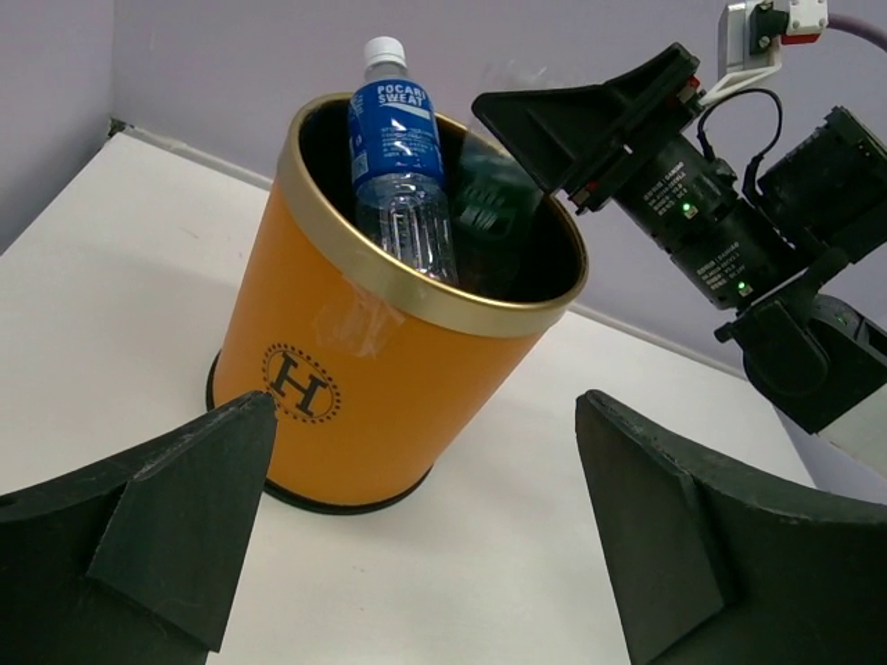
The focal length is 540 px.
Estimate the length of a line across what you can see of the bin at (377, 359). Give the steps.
Physical span ≈ 19.1 cm
Edge pixels: (248, 263), (496, 388)
Span in the image = √((496 − 248)² + (388 − 263)²) = 278 px
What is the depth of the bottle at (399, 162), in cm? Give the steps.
Physical span ≈ 6.0 cm
Edge pixels: (352, 168), (440, 158)
Span in the image = √((440 − 352)² + (168 − 158)²) = 89 px
Distance from the camera = focal length × physical span / span in the image = 540 × 6.0 / 89 = 36.4 cm
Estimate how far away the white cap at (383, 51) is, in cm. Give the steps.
Physical span ≈ 2.8 cm
Edge pixels: (365, 51), (404, 51)
Span in the image = 404 − 365 = 39 px
Distance from the camera = focal length × physical span / span in the image = 540 × 2.8 / 39 = 38.8 cm
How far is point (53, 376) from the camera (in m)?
0.42
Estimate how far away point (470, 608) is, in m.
0.46
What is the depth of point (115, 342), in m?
0.47
